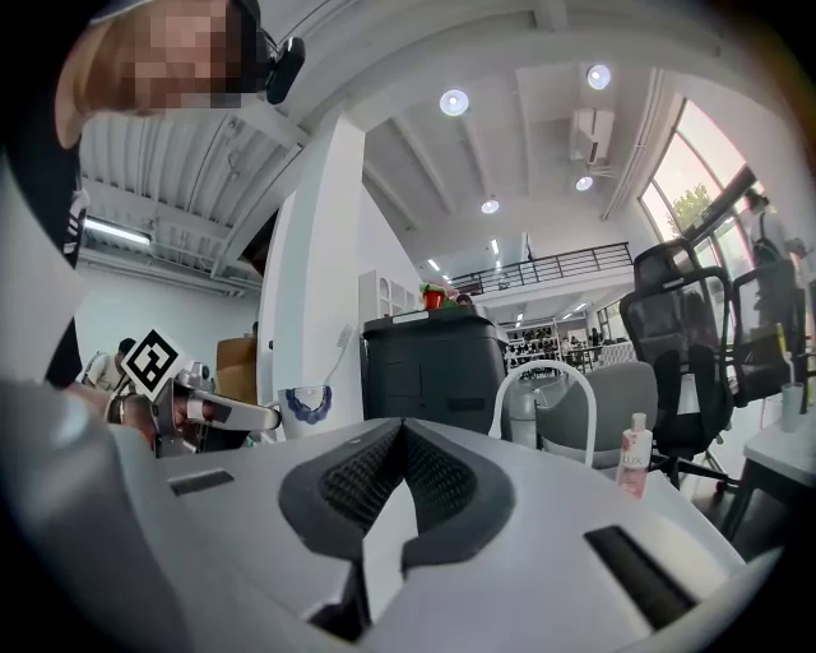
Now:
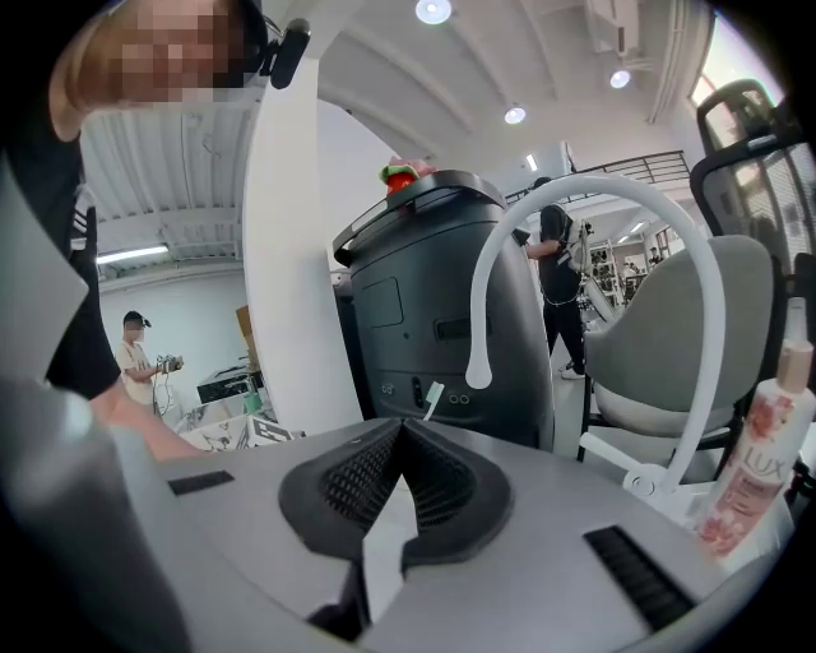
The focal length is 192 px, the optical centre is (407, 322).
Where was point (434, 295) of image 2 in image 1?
[447, 380]
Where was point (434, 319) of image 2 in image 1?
[446, 396]
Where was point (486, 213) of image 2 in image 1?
[486, 331]
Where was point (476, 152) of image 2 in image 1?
[450, 232]
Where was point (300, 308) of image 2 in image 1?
[337, 374]
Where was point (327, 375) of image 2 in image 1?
hidden
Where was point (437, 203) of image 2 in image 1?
[457, 319]
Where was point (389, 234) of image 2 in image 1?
[411, 328]
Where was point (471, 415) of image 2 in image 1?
hidden
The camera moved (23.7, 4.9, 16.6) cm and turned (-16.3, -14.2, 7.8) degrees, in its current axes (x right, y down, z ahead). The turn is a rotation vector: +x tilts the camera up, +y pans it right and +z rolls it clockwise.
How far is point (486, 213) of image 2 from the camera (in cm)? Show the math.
Same point in image 1: (486, 331)
Lens distortion: too large to triangulate
Depth ≈ 35.9 cm
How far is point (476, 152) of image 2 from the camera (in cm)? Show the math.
Same point in image 1: (450, 232)
Lens distortion: too large to triangulate
Depth ≈ 384.2 cm
